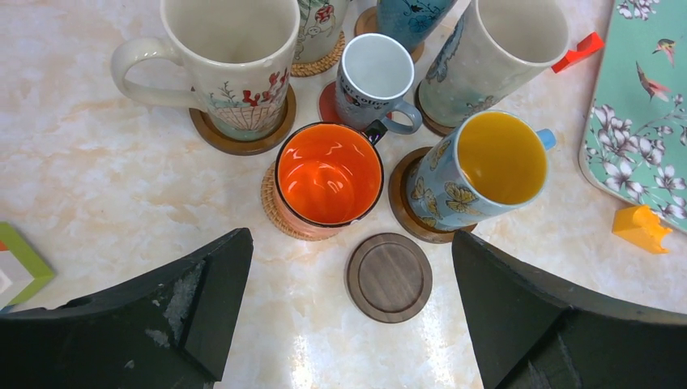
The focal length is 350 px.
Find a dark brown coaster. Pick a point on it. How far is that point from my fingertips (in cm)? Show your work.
Where the fingertips would meet: pixel (349, 240), depth ~ 14.9 cm
Dark brown coaster: pixel (390, 271), depth ~ 35.7 cm
Forward = object depth - fingertip depth = 35.7 - 14.9 = 20.8 cm
Right of the fingertips ~ 4.2 cm
Down from the fingertips ~ 5.9 cm
Distance = sqrt(forward**2 + right**2 + down**2) = sqrt(20.8**2 + 4.2**2 + 5.9**2) = 22.0 cm
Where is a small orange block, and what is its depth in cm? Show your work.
Position in the image: (637, 227)
Opposite edges: (635, 245), (652, 213)
Span in pixels = sqrt((652 - 635)**2 + (245 - 213)**2) = 36 px
Physical span ~ 4.3 cm
Distance = focal length * physical span / span in pixels = 350 * 4.3 / 36 = 41.8 cm
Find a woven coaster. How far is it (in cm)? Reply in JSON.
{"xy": [301, 69], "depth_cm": 39.7}
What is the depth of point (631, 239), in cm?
42.9
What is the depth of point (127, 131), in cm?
34.6
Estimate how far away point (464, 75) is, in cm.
32.4
